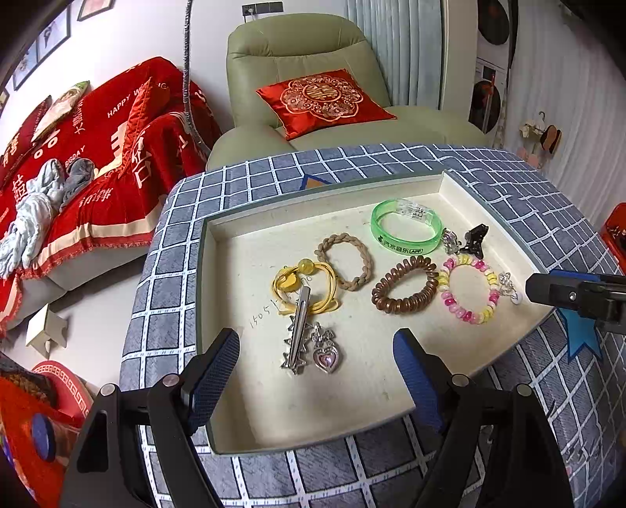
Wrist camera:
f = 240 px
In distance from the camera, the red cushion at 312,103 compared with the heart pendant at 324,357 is farther.
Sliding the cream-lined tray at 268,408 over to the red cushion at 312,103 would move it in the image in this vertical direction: up.
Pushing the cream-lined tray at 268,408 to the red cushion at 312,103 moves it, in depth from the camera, farther
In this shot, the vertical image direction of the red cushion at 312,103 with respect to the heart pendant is up.
